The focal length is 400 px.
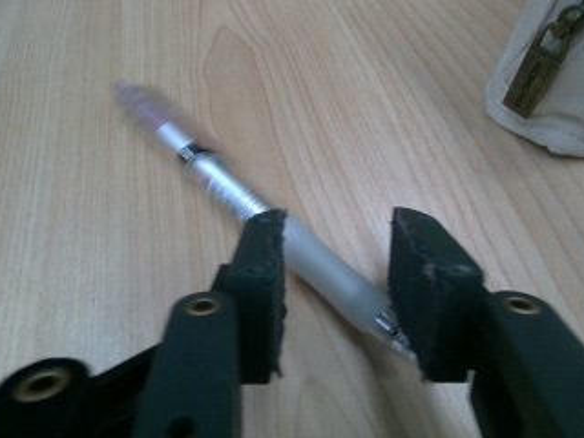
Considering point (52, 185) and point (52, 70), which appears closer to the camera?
point (52, 185)

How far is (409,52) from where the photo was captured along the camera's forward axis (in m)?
0.162

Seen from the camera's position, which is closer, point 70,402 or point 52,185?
point 70,402

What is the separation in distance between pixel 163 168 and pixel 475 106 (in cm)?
11.4

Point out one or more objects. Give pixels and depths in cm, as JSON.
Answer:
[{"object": "pen", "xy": [221, 179], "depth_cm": 12.9}]

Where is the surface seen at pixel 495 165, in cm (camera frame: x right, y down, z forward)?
(6.7, -1.8, 12.7)

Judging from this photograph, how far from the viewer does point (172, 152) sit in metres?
0.141

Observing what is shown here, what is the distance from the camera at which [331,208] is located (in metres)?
0.125

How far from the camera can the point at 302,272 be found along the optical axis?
0.100 metres

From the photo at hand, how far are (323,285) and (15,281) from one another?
94mm

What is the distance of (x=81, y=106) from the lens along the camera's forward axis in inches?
6.46

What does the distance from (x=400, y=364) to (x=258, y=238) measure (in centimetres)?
5.0

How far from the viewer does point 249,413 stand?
0.095 meters

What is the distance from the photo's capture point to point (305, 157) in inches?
5.39

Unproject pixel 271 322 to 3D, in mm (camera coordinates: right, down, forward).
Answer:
(-4, 18, 71)

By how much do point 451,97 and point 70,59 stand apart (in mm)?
167

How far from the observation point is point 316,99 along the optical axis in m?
0.152

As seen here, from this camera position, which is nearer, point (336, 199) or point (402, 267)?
point (402, 267)
